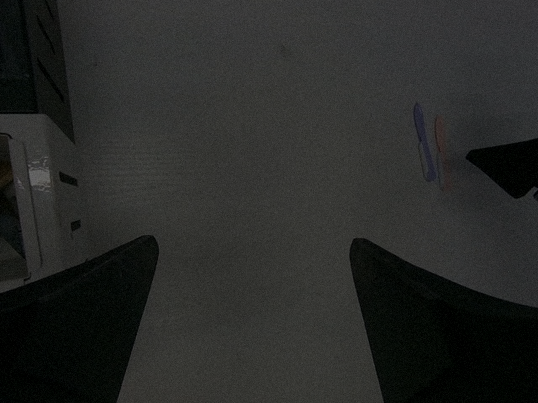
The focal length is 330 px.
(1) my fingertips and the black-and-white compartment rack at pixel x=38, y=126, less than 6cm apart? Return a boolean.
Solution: false
